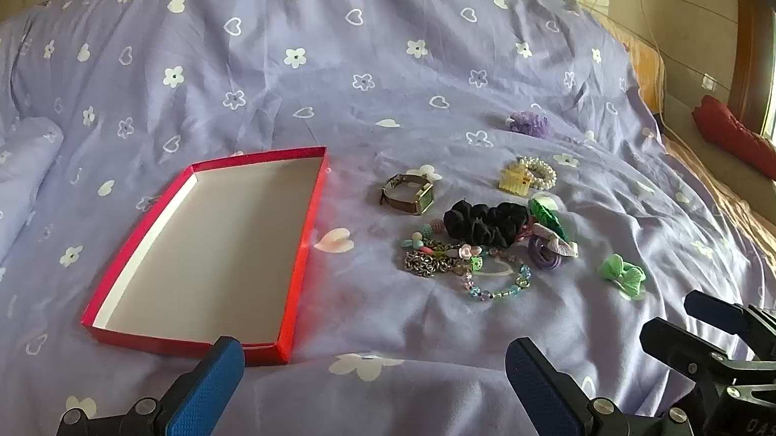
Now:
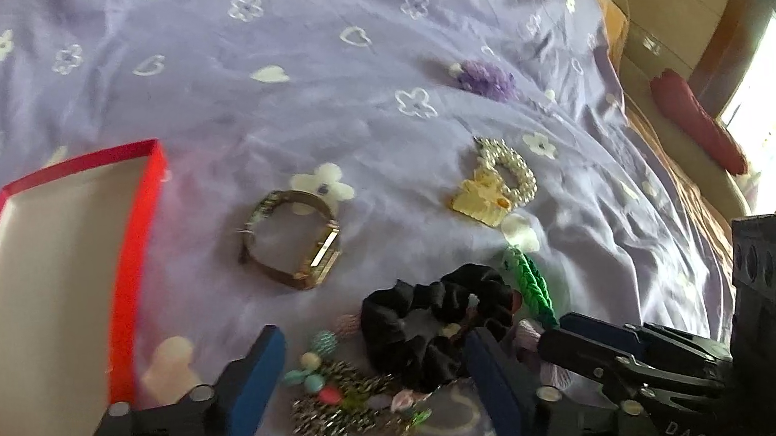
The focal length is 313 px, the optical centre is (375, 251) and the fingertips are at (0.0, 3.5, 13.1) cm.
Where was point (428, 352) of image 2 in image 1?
[477, 224]
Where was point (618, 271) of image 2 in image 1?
[619, 222]
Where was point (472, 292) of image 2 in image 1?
[505, 212]
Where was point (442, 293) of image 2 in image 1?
[486, 208]
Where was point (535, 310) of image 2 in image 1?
[546, 223]
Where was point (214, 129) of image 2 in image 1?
[357, 149]
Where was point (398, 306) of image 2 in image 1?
[463, 210]
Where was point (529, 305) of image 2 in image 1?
[542, 221]
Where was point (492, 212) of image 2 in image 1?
[521, 185]
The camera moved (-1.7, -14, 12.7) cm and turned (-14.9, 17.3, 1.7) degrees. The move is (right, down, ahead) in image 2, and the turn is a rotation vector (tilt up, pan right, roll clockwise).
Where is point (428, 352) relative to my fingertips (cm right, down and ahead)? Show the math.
Match in image 1: (477, 224)
Lens distortion: small
Without the rotation = (477, 224) rotated by (14.9, -17.3, -1.7) degrees = (379, 139)
Shift in y = 139 - 352 = -213 px
Pixels from centre = 139 - 251 = -112 px
Depth = (focal length · move down - pixels from centre · move ahead) / shift = (313 · (-14) - (-112) · 12.7) / (-213) = (-4382 - (-1422.4)) / (-213) = -2959.6 / (-213) = 13.9 cm
Right of the camera ≈ 2.5 cm
Down from the camera ≈ 4.7 cm
From the fingertips = (right, down, depth) - fingertips = (2.5, 4.7, 13.9) - (0.0, 3.5, 13.1) = (2.5, 1.2, 0.8) cm
Between the fingers? maybe
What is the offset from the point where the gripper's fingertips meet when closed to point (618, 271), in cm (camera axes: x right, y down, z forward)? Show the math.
Match in image 1: (619, 222)
Lens distortion: too large to triangulate
Depth by eye ≈ 20.1 cm
Right of the camera ≈ 20.1 cm
Down from the camera ≈ 1.7 cm
From the fingertips = (right, down, depth) - fingertips = (20.1, 1.7, 20.1) - (0.0, 3.5, 13.1) = (20.1, -1.8, 7.0) cm
Between the fingers? no
